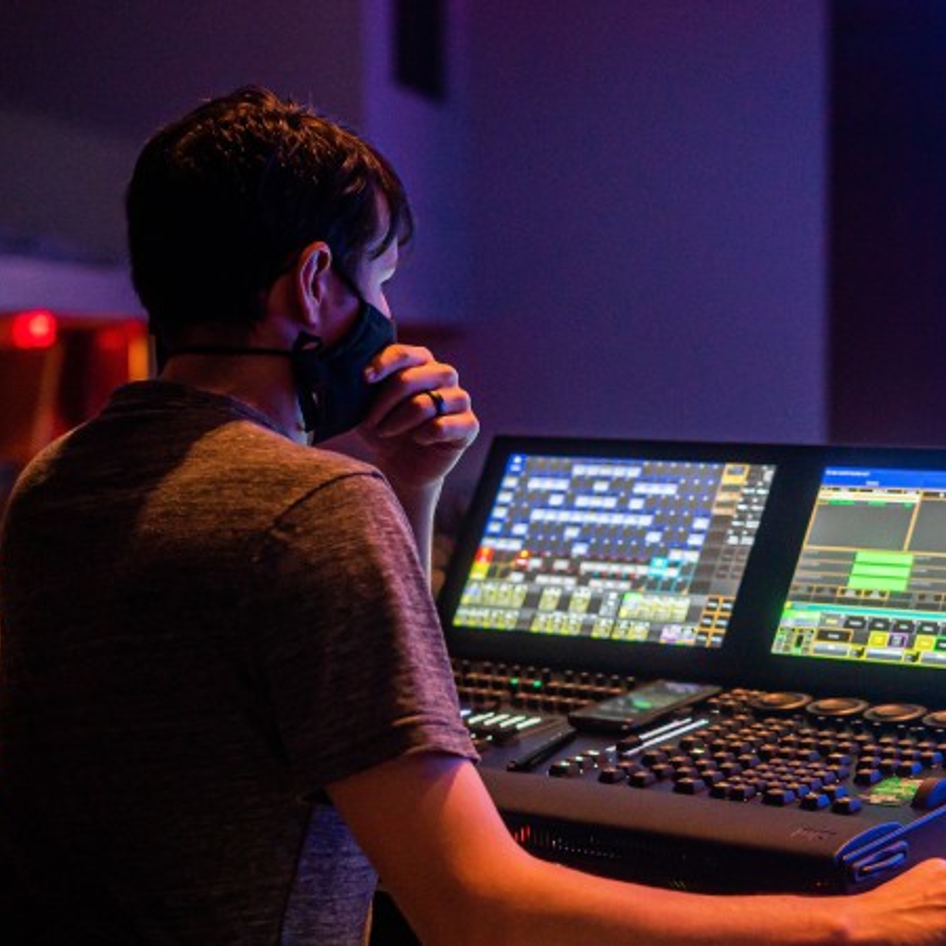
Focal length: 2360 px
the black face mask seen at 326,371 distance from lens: 6.6 feet
